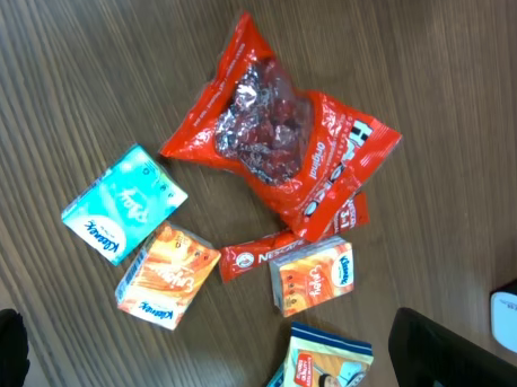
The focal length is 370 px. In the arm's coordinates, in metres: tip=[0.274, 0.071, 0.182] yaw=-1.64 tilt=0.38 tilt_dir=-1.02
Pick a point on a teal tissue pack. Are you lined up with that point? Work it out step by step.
Teal tissue pack: at (131, 199)
Spot straight below the gripper: (131, 192)
Error right in the image ≈ -0.001 m
Error up in the image ≈ -0.004 m
Image right, in the arm's axes = (cos(yaw), sin(yaw)) = (cos(-1.64), sin(-1.64)) = (-0.069, -0.998)
Image up, in the arm's axes = (-sin(yaw), cos(yaw)) = (0.998, -0.069)
Move = error right * image right + error up * image up = -0.001 * (-0.069, -0.998) + (-0.004) * (0.998, -0.069) = (-0.004, 0.001) m
New position = tip + move = (0.274, 0.071) + (-0.004, 0.001) = (0.270, 0.072) m
Length of the move = sqrt((-0.004)^2 + 0.001^2) = 0.004 m
Lined up (within 0.02 m)? 0.004 < 0.02, so yes
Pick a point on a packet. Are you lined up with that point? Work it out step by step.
Packet: at (174, 263)
Spot straight below the gripper: (131, 192)
Error right in the image ≈ 0.029 m
Error up in the image ≈ -0.056 m
Image right, in the arm's axes = (cos(yaw), sin(yaw)) = (cos(-1.64), sin(-1.64)) = (-0.069, -0.998)
Image up, in the arm's axes = (-sin(yaw), cos(yaw)) = (0.998, -0.069)
Move = error right * image right + error up * image up = 0.029 * (-0.069, -0.998) + (-0.056) * (0.998, -0.069) = (-0.058, -0.025) m
New position = tip + move = (0.274, 0.071) + (-0.058, -0.025) = (0.216, 0.046) m
Length of the move = sqrt((-0.058)^2 + (-0.025)^2) = 0.063 m
Lined up (within 0.02 m)? 0.063 >= 0.02, so no
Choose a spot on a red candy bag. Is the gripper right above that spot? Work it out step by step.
Red candy bag: at (271, 132)
Spot straight below the gripper: (131, 192)
Error right in the image ≈ 0.099 m
Error up in the image ≈ 0.041 m
Image right, in the arm's axes = (cos(yaw), sin(yaw)) = (cos(-1.64), sin(-1.64)) = (-0.069, -0.998)
Image up, in the arm's axes = (-sin(yaw), cos(yaw)) = (0.998, -0.069)
Move = error right * image right + error up * image up = 0.099 * (-0.069, -0.998) + 0.041 * (0.998, -0.069) = (0.034, -0.102) m
New position = tip + move = (0.274, 0.071) + (0.034, -0.102) = (0.308, -0.031) m
Length of the move = sqrt(0.034^2 + (-0.102)^2) = 0.108 m
Lined up (within 0.02 m)? 0.108 >= 0.02, so no
